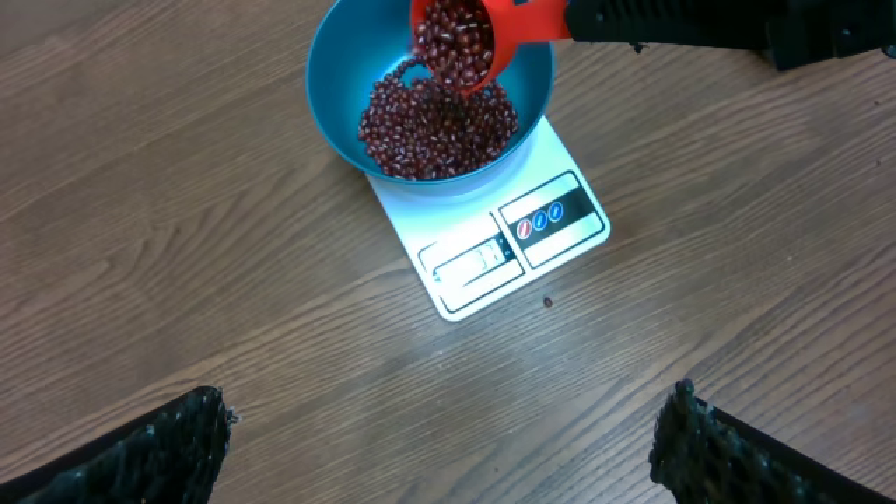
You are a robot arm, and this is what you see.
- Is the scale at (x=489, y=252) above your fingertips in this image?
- Yes.
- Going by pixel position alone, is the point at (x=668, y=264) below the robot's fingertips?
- No.
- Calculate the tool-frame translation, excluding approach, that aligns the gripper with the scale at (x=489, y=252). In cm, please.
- Right 3.1 cm; down 8.6 cm.
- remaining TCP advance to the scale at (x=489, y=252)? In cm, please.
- Around 25.3 cm.
